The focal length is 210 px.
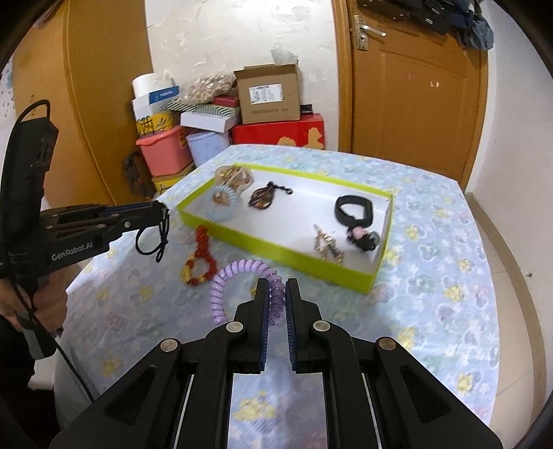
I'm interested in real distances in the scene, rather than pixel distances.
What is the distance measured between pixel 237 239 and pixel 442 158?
124.4 cm

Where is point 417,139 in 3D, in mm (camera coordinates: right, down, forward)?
(733, -479, 843)

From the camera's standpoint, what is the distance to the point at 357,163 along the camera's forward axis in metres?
0.41

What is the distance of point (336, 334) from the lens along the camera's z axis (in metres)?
0.07

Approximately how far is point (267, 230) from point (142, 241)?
203 mm

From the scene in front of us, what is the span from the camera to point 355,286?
19.5cm

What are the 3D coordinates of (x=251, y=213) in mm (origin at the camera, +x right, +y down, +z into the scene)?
(-35, -27, 309)

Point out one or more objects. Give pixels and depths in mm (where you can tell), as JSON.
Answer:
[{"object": "purple coil tie", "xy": [237, 269]}, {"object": "green tray", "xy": [277, 248], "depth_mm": 219}]

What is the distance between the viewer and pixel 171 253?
267mm

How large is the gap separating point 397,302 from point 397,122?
3.255 ft

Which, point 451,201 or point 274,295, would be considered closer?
point 274,295

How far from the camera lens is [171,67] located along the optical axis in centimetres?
76.6

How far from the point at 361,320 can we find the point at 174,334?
0.18m

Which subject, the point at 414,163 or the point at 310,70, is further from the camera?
the point at 414,163

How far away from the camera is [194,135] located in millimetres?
798

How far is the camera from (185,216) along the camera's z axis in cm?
28.9

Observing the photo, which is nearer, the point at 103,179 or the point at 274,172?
the point at 274,172

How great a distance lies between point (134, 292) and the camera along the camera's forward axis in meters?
0.22
